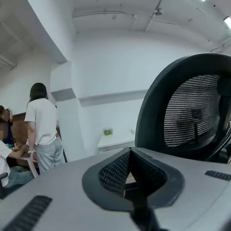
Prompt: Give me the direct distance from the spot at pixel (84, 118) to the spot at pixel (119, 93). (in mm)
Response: 813 millimetres

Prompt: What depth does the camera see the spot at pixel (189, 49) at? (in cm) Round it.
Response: 150 centimetres

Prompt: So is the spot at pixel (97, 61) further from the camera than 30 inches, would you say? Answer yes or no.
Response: yes

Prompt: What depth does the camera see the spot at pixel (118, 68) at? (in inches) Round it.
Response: 58 inches

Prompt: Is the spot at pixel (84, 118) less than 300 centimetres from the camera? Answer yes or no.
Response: yes

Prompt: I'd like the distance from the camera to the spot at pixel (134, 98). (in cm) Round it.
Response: 164 centimetres

